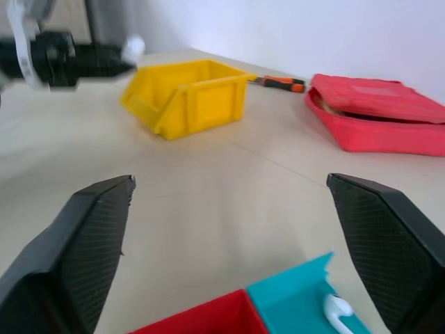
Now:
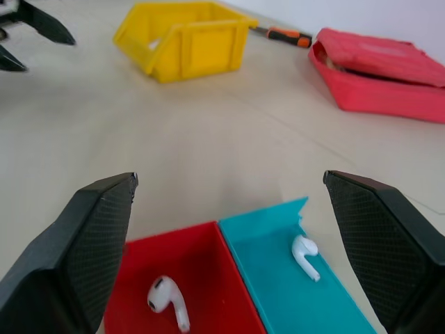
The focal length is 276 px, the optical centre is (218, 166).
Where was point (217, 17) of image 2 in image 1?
[216, 73]
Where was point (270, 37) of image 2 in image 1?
[265, 85]
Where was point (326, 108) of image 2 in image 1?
[330, 151]
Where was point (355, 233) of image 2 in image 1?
on the gripper
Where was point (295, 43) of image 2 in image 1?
[290, 89]
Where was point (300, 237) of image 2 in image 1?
[331, 297]
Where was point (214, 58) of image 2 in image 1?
[217, 112]
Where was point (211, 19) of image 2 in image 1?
[210, 75]
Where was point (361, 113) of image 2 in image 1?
[364, 153]
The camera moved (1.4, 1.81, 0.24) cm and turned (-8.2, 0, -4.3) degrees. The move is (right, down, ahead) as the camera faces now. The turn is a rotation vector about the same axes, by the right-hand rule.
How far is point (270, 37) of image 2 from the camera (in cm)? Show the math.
Match in image 1: (265, 85)
Lens distortion: small
Corrected for the turn = (265, 85) rotated by (8.2, 0, 4.3) degrees = (275, 44)
Shift in y = 44 - 37 = 7 px, too small to triangulate
Estimated depth: about 64.9 cm
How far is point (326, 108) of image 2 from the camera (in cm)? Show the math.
Match in image 1: (330, 151)
Lens distortion: small
Corrected for the turn = (330, 151) rotated by (8.2, 0, 4.3) degrees = (334, 120)
Shift in y = 120 - 108 = 12 px
Pixels from centre = 120 - 166 = -46 px
Depth = (focal length * move down - pixels from centre * move ahead) / shift = (276 * 1.81 - (-46) * 0.24) / 12 = (499.56 - (-11.04)) / 12 = 510.6 / 12 = 42.6 cm
